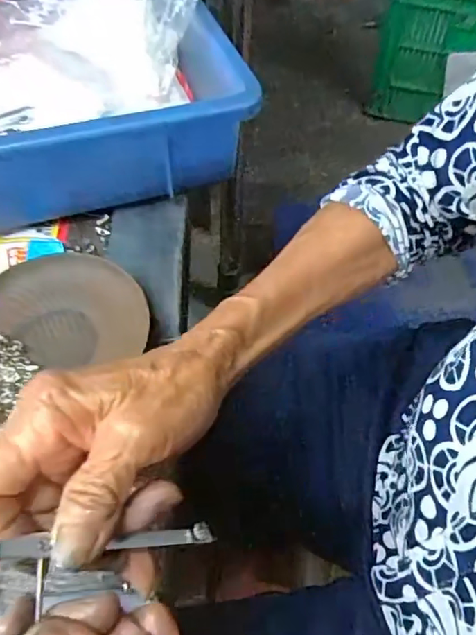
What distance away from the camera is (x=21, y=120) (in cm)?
45.2

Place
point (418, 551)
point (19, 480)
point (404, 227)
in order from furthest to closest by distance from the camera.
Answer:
point (404, 227), point (418, 551), point (19, 480)

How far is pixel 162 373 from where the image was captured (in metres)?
0.220

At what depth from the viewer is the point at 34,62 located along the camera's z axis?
1.594 feet

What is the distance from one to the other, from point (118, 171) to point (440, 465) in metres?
0.273

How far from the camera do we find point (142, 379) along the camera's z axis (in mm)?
217

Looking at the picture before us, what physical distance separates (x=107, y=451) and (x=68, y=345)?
14.5cm

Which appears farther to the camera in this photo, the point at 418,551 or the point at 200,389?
the point at 418,551

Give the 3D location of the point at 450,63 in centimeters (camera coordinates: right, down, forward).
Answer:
(58.5, -69.8, 151.3)

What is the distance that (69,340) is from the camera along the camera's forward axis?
0.335m

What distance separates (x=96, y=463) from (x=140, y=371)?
39mm

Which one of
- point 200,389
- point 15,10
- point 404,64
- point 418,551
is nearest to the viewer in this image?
point 200,389

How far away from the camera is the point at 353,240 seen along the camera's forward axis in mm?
306

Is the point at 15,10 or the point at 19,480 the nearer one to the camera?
the point at 19,480

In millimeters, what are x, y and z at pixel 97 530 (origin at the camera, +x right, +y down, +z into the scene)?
(-53, 80, 204)

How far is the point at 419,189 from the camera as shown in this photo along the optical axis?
31.1 centimetres

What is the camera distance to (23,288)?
347mm

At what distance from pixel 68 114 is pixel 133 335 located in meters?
0.239

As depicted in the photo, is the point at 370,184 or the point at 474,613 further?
the point at 370,184

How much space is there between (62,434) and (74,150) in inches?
8.30

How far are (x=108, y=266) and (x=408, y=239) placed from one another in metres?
0.184

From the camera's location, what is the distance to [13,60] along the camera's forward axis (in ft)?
1.564

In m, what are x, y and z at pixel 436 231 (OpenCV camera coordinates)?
(0.120, -0.051, 0.329)
